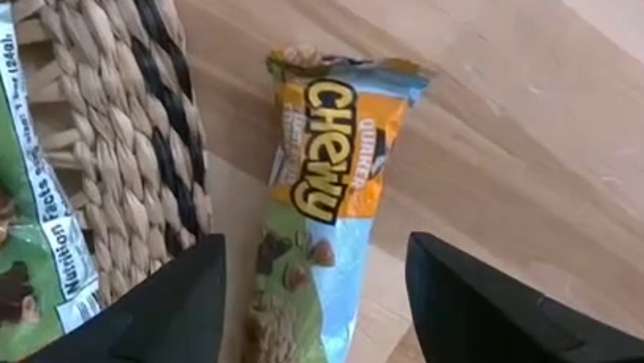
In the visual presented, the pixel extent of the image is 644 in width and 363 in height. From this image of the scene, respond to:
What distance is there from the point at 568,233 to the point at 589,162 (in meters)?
0.02

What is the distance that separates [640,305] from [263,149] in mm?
144

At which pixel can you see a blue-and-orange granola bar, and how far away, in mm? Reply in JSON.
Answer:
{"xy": [315, 217], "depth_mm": 135}

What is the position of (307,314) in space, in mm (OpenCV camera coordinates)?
(-4, 36, 140)

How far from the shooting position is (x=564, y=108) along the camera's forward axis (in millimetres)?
166

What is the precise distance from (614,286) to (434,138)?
0.285ft

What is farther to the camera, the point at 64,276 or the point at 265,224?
the point at 265,224

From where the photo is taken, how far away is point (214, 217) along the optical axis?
147 millimetres

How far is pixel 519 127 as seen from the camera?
0.16 metres

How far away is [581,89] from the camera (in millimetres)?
166

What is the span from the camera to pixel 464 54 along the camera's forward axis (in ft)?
0.51

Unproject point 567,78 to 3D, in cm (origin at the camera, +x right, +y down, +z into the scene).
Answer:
(7.4, -3.1, 16.4)

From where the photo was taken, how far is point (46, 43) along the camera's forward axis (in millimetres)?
122

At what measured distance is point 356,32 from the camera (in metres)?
0.14

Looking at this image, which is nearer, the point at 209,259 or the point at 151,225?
the point at 209,259

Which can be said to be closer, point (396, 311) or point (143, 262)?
point (143, 262)

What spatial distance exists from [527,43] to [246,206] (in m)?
0.10

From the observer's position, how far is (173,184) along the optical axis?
140 mm
